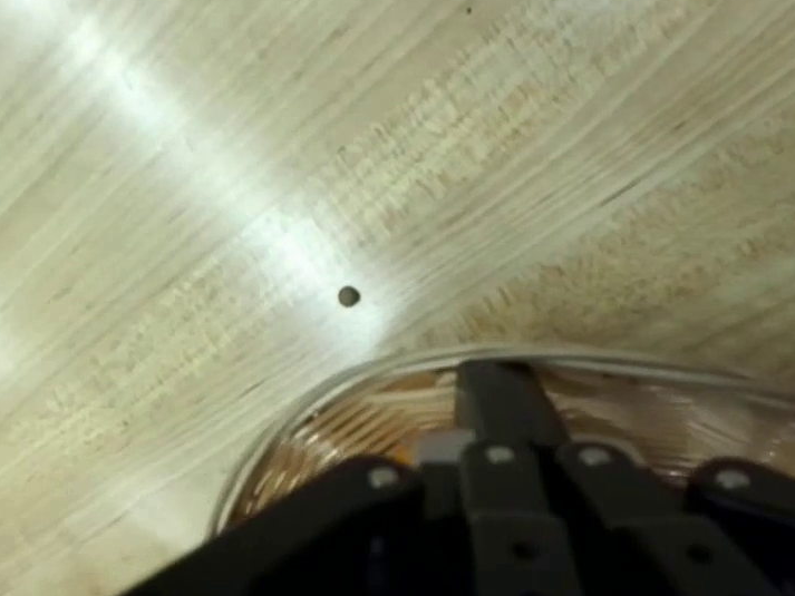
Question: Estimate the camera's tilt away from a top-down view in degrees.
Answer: 27

